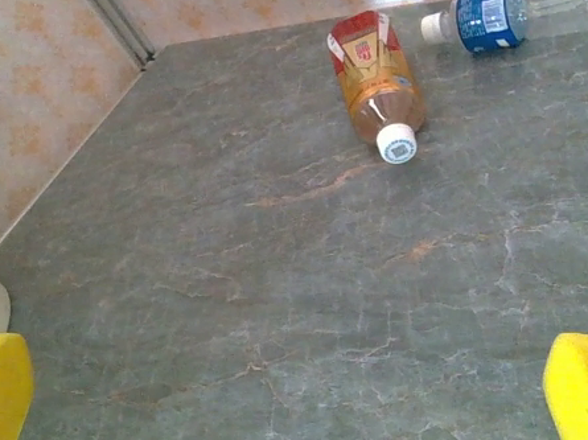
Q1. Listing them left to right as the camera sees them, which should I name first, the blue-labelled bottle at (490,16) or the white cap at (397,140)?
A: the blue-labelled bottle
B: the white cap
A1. B

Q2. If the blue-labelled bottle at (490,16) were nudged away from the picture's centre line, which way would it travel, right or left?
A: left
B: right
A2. B

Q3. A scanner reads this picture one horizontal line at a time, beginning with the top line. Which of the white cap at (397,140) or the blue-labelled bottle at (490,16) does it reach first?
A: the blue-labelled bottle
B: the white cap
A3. A

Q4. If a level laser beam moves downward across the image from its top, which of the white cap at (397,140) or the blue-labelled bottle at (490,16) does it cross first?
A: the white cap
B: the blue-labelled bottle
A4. B

